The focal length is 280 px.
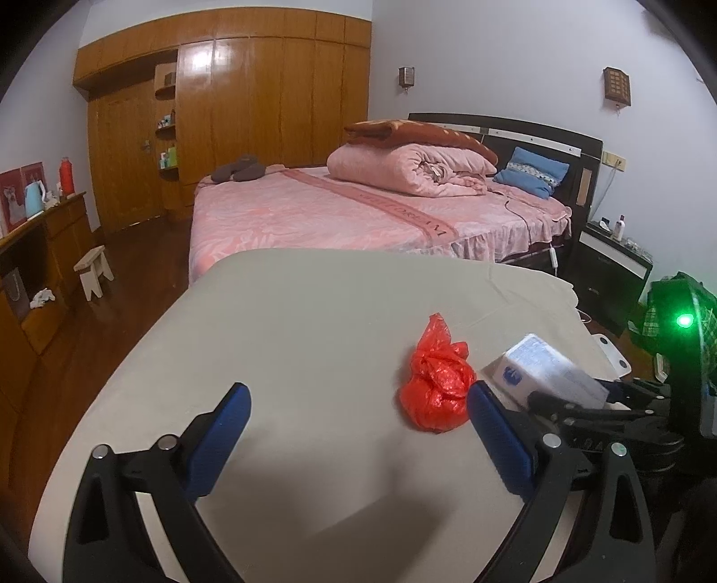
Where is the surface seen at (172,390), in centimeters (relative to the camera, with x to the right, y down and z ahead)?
(-16.1, 7.4, 19.0)

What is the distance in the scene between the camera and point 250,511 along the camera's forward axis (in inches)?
4.85

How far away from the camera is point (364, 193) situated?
1.046 m

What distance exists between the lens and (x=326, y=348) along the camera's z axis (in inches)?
9.81

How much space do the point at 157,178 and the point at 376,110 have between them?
2743 mm

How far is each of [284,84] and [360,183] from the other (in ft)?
7.396

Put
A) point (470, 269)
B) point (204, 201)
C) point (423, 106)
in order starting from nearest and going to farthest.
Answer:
point (470, 269), point (204, 201), point (423, 106)

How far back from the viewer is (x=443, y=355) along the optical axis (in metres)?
0.186

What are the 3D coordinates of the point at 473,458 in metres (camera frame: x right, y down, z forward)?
(0.081, 0.107, 0.160)

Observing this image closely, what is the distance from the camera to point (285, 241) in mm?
612

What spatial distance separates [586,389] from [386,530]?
180 millimetres

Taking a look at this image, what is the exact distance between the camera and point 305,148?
110.23 inches

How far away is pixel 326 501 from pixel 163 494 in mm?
121

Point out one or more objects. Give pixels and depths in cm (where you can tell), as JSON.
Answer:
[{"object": "wooden wardrobe", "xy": [251, 112], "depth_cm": 224.8}, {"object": "white printed cardboard box", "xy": [538, 363], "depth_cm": 18.8}, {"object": "dark nightstand", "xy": [614, 269]}, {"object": "low wooden cabinet", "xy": [54, 251]}, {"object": "white stool", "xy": [94, 269]}, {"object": "crumpled red plastic bag", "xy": [437, 386], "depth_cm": 17.0}]

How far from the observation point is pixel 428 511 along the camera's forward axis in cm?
13.0

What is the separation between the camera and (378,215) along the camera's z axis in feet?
2.665

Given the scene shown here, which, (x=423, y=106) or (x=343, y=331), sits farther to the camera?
(x=423, y=106)

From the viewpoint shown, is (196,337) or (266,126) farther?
(266,126)
